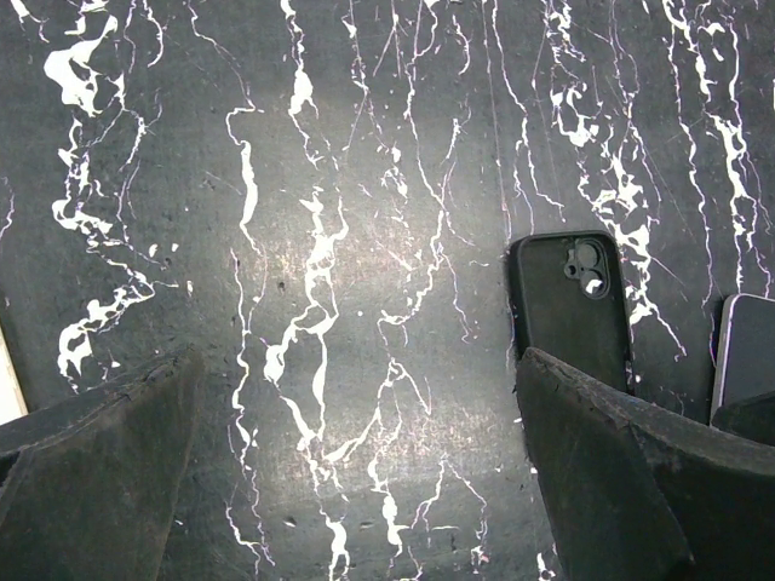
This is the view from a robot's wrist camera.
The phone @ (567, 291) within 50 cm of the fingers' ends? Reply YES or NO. YES
